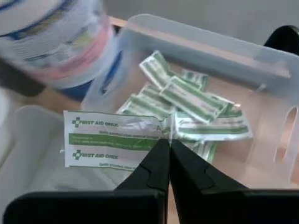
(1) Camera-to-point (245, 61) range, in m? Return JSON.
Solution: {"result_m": 0.231}
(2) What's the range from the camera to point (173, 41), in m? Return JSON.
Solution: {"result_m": 0.244}
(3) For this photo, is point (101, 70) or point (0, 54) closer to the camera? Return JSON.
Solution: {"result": "point (0, 54)"}
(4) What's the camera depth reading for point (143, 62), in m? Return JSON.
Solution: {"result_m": 0.266}
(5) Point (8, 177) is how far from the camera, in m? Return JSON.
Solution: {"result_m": 0.231}
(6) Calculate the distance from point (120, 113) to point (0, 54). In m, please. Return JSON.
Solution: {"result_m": 0.138}
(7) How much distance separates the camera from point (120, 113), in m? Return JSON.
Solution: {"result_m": 0.260}
